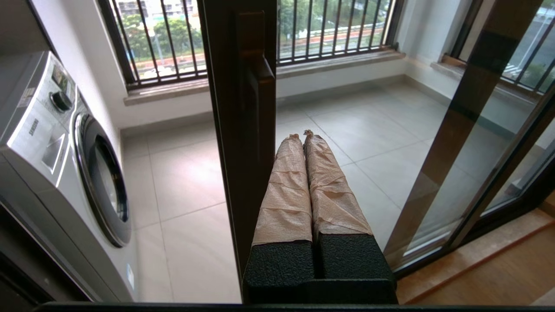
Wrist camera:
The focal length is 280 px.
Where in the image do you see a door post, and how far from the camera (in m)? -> column 229, row 151, 0.42 metres
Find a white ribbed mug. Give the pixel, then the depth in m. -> I can't answer that: there isn't a white ribbed mug in the photo.
